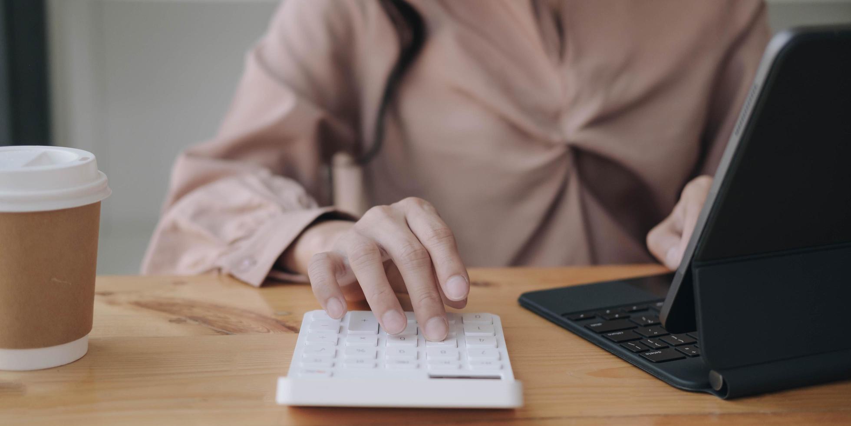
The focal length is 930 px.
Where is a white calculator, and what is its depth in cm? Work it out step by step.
Position in the image: (399, 364)
Opposite edges: (290, 363), (510, 366)
Size in the image = sqrt((510 - 290)^2 + (366 - 363)^2) = 220 px
Physical size: about 10.5 cm
Distance = focal length * physical size / size in the image = 930 * 10.5 / 220 = 44.4 cm
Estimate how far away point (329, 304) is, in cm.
50.0
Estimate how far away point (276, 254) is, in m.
0.627
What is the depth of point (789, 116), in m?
0.395
